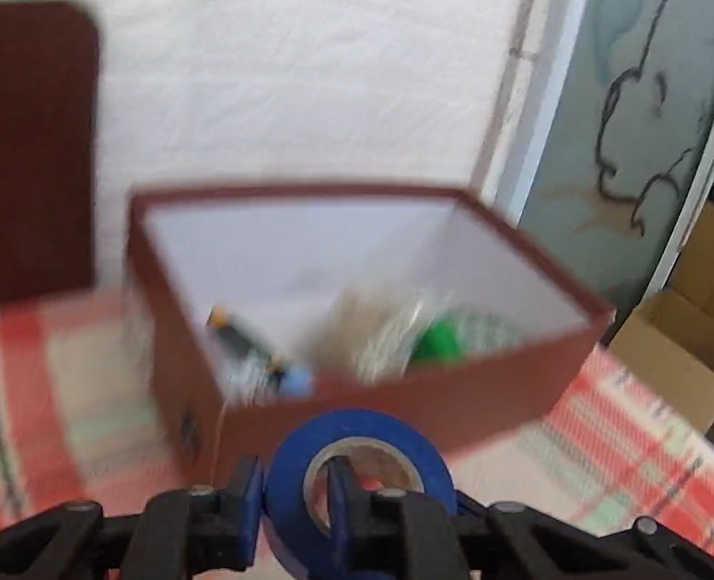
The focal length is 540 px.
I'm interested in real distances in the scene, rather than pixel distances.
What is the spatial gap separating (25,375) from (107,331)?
0.07m

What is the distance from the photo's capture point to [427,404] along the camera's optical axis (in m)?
0.27

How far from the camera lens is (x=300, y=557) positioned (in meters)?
0.12

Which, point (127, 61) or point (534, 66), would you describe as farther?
point (534, 66)

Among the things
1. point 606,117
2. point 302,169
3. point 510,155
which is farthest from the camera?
point 606,117

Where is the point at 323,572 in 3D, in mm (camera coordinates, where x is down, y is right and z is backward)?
(69, -7, -120)

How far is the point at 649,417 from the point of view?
0.43 m

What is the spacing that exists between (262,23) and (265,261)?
20.6 centimetres

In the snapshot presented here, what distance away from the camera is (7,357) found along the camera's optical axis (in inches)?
11.98

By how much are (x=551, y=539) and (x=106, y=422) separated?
0.28 meters

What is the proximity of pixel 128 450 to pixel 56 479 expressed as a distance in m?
0.05

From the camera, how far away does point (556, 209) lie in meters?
0.84

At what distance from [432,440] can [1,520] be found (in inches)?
9.72

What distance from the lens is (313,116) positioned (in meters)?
0.50

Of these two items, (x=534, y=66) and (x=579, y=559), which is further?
(x=534, y=66)

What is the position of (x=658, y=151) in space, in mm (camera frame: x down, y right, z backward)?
(-306, 651, -1008)

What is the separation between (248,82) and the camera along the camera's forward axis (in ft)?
1.43

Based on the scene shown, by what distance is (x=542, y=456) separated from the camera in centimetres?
36.8

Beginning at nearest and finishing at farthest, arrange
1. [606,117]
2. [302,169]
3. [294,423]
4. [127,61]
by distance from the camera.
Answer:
[294,423] < [127,61] < [302,169] < [606,117]

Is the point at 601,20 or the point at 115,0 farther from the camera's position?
the point at 601,20

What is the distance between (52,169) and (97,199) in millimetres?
62

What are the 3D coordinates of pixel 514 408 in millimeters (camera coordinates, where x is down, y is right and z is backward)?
(77, 107, -347)

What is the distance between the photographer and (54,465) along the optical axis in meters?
0.25
